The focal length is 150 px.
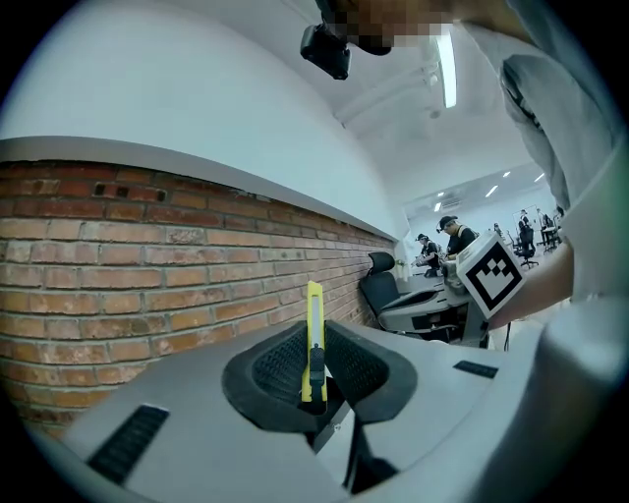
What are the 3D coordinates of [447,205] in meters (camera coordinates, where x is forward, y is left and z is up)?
(3.743, -4.159, 1.371)

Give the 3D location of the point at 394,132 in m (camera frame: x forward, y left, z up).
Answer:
(2.245, -1.499, 2.260)

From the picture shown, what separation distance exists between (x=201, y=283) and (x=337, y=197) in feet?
2.663

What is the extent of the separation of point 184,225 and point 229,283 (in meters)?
0.235

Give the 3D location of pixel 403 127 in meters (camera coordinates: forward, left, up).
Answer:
(2.108, -1.634, 2.304)

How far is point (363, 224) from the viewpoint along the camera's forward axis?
4.159 feet

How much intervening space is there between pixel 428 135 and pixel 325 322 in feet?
13.023

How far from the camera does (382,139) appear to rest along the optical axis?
7.974 feet

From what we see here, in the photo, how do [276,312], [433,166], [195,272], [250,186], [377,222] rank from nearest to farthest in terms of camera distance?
[195,272] < [250,186] < [276,312] < [377,222] < [433,166]

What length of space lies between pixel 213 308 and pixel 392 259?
56.19 inches

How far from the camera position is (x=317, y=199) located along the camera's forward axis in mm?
704

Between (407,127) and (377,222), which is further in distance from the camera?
(407,127)

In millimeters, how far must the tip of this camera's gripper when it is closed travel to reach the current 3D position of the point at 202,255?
464

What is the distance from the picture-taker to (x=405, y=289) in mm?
1692

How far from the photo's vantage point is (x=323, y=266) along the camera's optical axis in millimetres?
870

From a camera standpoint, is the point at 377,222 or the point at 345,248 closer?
the point at 345,248

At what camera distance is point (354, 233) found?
1355 mm

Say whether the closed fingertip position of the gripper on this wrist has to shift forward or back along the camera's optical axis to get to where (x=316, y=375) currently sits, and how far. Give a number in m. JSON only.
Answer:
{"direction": "back", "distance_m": 0.023}

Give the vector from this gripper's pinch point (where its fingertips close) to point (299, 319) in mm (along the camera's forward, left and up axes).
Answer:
(518, 87, -267)

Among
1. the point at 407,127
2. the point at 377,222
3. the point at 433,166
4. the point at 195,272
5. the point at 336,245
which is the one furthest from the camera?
the point at 433,166

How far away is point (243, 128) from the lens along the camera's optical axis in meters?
0.414

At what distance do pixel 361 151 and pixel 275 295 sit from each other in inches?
96.02

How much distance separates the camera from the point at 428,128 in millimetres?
2034

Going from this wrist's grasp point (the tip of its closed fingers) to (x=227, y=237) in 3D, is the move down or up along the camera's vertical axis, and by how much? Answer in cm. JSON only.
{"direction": "up", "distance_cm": 9.4}

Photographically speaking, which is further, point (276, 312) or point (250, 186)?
point (276, 312)

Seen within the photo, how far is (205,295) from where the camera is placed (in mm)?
376

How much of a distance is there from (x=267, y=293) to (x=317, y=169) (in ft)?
2.273
